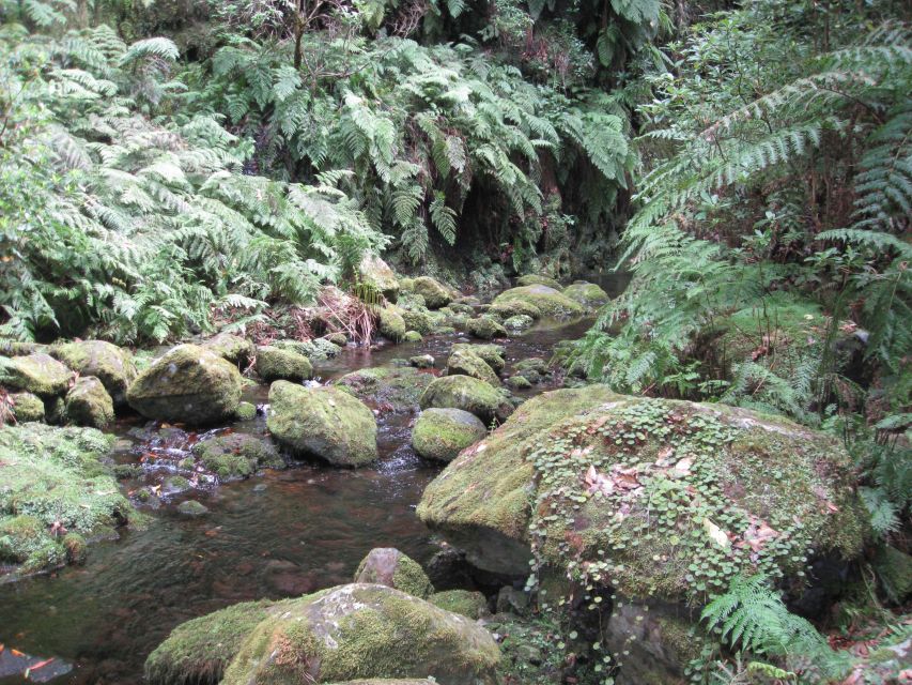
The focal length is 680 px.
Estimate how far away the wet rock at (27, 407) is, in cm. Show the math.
Edge pixels: (11, 407), (44, 407)
Physical span ≈ 25.4 cm
Span in the image = 44 - 11 = 33 px
Depth = focal length × physical span / span in the image = 680 × 25.4 / 33 = 523.4 cm
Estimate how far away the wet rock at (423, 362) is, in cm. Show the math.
Edge pixels: (409, 363), (435, 359)
Physical span ≈ 29.8 cm
Span in the image = √((435 - 409)² + (363 - 359)²) = 26 px
Depth = focal length × physical span / span in the image = 680 × 29.8 / 26 = 779.4 cm
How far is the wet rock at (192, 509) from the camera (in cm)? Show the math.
Edge pixels: (175, 509), (208, 509)
Physical span ≈ 21.4 cm
Span in the image = 208 - 175 = 33 px
Depth = focal length × physical span / span in the image = 680 × 21.4 / 33 = 441.0 cm
